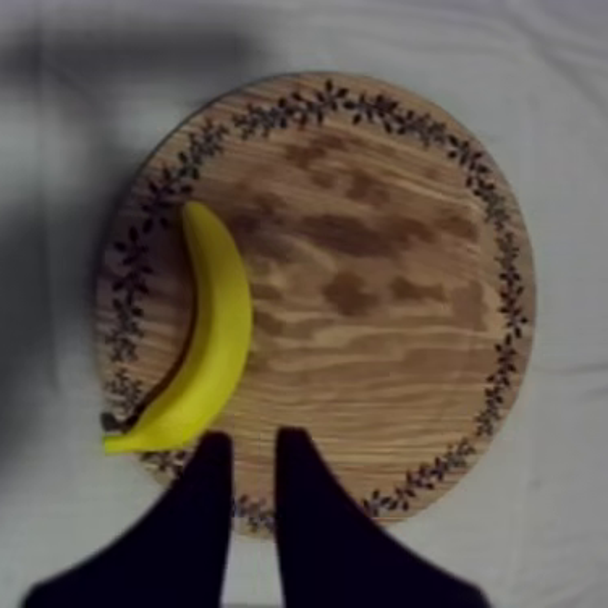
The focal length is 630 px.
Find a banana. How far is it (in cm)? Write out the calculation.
Position in the image: (209, 332)
Edges: (151, 453), (232, 237)
Apparent size = sqrt((232 - 151)**2 + (453 - 237)**2) = 231 px
Real size ~ 12.7 cm
Distance from the camera = focal length * real size / apparent size = 630 * 12.7 / 231 = 34.6 cm
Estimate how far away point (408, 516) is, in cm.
41.4
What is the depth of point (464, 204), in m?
0.40
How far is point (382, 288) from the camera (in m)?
0.40
